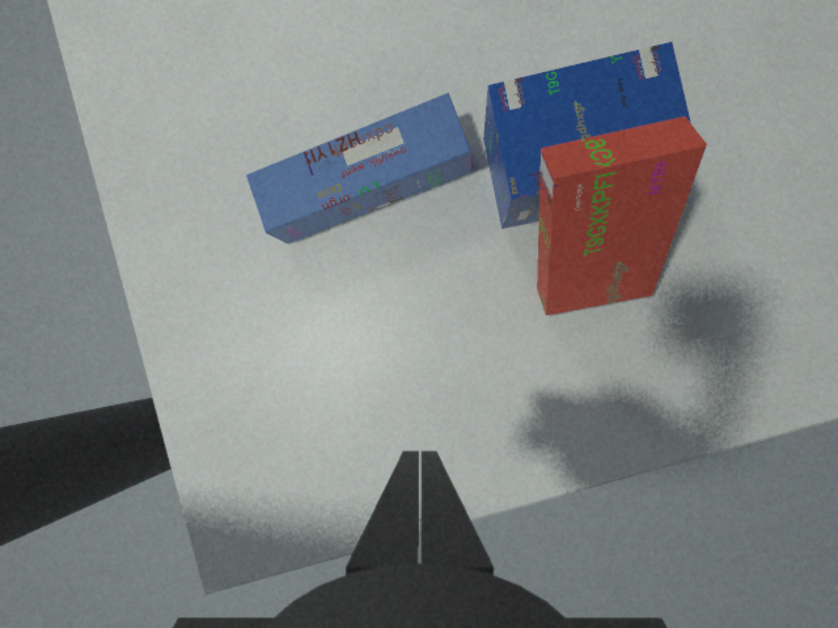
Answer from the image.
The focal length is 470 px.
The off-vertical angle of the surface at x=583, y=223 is 33°.
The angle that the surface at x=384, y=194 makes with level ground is 90°.
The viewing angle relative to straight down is 6°.
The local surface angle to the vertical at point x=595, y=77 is 90°.
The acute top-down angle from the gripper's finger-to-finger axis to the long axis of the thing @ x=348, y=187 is 20°.
